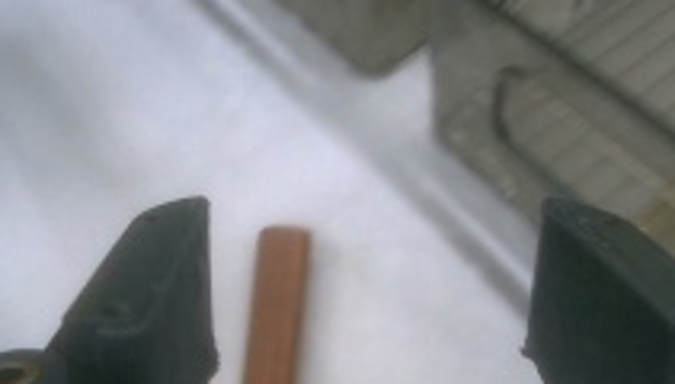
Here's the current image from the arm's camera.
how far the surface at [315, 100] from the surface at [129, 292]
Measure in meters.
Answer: 0.190 meters.
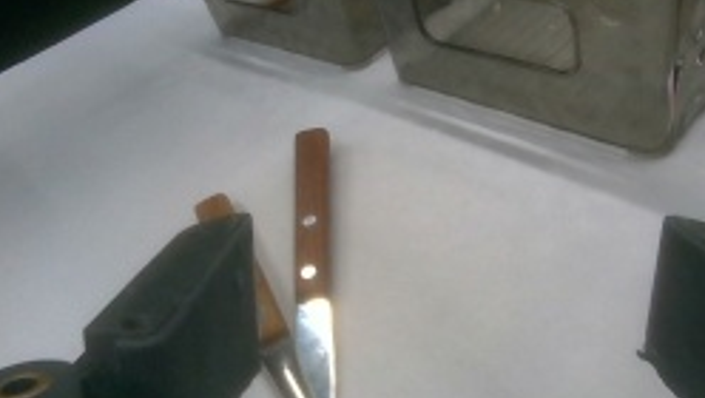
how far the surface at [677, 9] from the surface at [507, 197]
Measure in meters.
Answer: 0.090 meters.
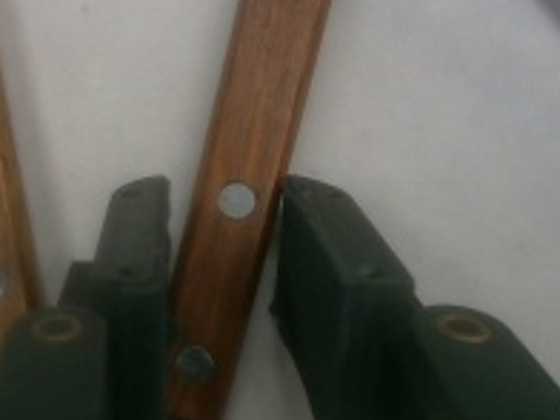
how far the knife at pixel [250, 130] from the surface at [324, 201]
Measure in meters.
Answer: 0.015 meters.
